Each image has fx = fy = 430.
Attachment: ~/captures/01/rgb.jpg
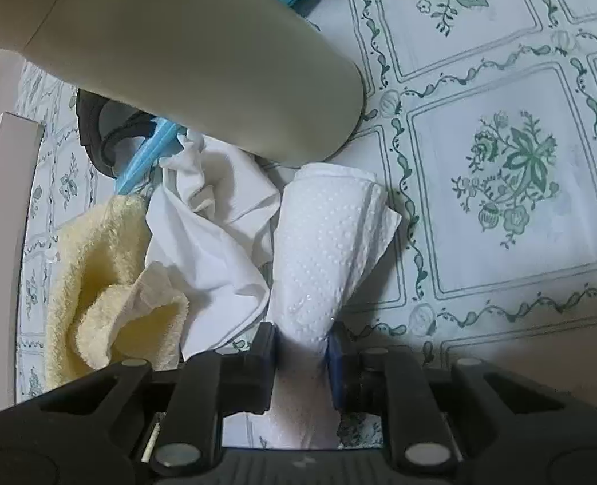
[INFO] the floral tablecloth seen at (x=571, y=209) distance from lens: 0.13 meters
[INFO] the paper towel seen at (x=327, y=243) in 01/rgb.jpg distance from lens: 0.15 meters
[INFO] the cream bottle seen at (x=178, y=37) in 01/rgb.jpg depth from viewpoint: 0.11 meters
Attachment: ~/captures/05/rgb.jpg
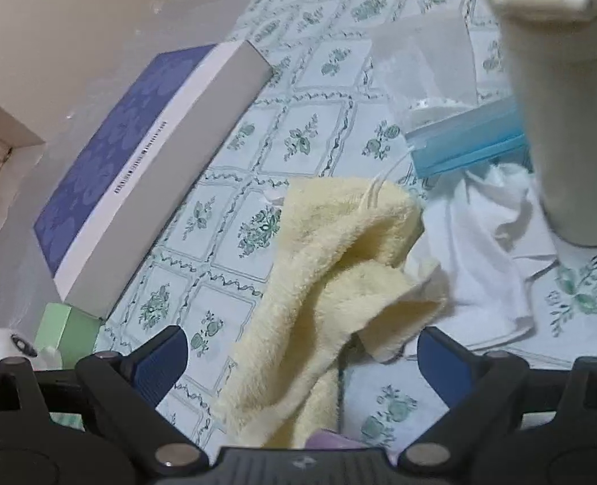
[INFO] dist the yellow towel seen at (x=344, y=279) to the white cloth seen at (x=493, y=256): 0.08 meters
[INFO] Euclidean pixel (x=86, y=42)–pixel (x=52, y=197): 0.76 meters
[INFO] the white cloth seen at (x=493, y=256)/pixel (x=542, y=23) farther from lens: The white cloth seen at (x=493, y=256)
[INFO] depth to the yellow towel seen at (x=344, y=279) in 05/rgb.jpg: 0.23 meters
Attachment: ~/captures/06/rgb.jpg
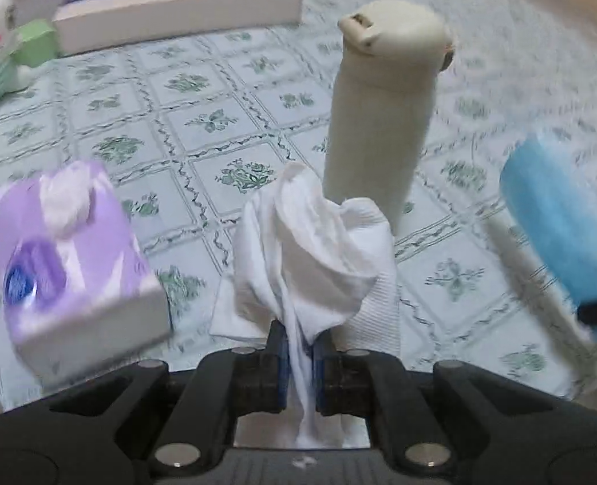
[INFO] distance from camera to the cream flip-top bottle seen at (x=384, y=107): 0.23 meters
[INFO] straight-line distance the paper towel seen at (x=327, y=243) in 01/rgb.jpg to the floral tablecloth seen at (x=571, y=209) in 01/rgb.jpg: 0.09 meters
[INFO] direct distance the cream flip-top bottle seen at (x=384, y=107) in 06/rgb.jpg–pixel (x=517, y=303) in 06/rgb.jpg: 0.19 meters
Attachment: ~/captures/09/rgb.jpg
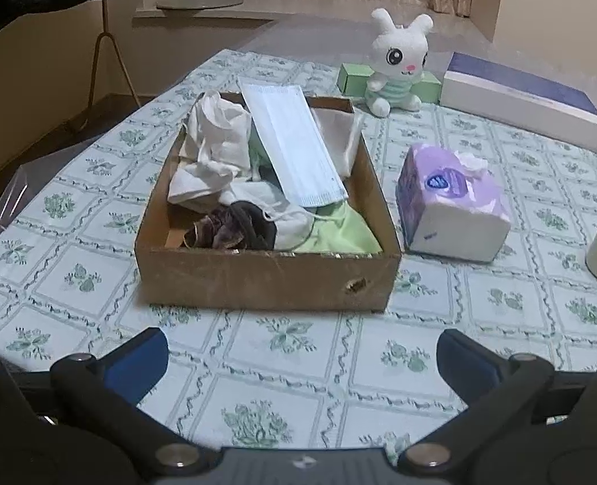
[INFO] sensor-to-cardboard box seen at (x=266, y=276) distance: 0.33 meters
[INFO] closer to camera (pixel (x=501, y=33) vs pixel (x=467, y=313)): Pixel (x=467, y=313)
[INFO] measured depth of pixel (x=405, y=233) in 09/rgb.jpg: 0.44 meters
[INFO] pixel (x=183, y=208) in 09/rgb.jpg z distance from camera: 0.45 meters
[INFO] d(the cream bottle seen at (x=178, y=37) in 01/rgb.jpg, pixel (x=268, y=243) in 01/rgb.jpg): 0.11 meters
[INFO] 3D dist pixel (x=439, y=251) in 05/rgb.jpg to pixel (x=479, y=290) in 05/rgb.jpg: 0.03 meters
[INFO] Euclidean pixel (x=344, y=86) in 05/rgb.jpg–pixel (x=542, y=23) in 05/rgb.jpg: 0.30 meters
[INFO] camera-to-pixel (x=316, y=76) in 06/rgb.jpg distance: 0.48 meters
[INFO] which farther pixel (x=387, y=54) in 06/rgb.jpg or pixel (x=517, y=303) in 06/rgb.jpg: Pixel (x=517, y=303) in 06/rgb.jpg
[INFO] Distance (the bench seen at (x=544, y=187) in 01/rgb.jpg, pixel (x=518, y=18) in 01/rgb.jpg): 0.07 meters
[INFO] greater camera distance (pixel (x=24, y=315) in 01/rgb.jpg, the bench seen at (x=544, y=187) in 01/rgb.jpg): Pixel (x=24, y=315) in 01/rgb.jpg
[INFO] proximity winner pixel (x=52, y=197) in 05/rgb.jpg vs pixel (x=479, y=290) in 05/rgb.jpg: Pixel (x=479, y=290) in 05/rgb.jpg
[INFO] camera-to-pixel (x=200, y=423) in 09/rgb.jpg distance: 0.28 meters
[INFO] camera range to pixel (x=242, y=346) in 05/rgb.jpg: 0.24 meters
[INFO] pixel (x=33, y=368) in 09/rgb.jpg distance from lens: 0.28 meters
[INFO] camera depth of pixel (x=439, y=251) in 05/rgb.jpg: 0.24 meters
